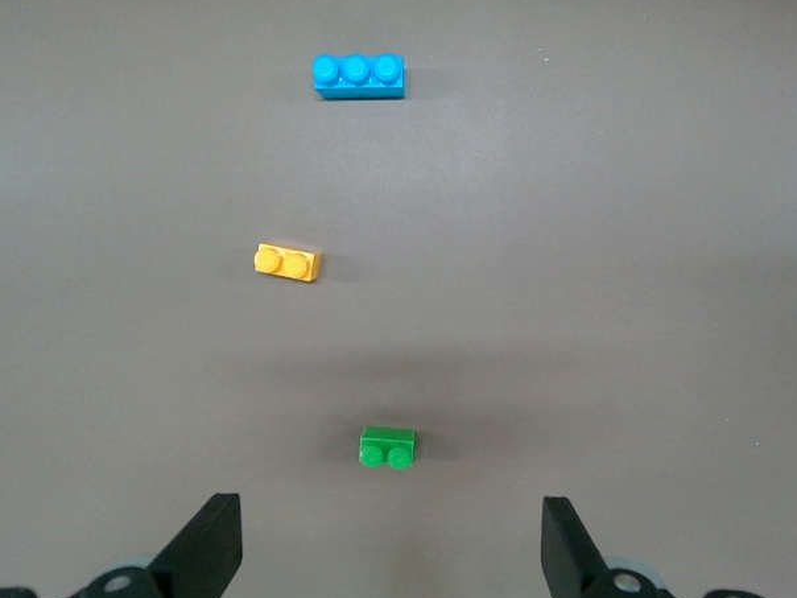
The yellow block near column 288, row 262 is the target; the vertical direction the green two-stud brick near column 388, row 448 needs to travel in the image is up.
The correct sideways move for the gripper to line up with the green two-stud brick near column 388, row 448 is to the left.
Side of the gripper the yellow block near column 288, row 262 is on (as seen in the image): left
